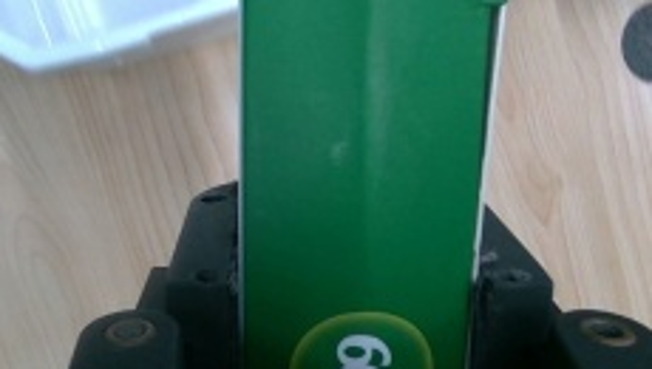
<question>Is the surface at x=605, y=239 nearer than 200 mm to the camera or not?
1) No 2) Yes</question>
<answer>1</answer>
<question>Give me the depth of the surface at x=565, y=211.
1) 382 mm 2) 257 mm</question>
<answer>1</answer>
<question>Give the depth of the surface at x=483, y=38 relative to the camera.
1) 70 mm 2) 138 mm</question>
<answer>1</answer>
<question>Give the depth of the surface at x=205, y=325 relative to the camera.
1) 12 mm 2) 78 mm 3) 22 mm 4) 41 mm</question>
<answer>2</answer>
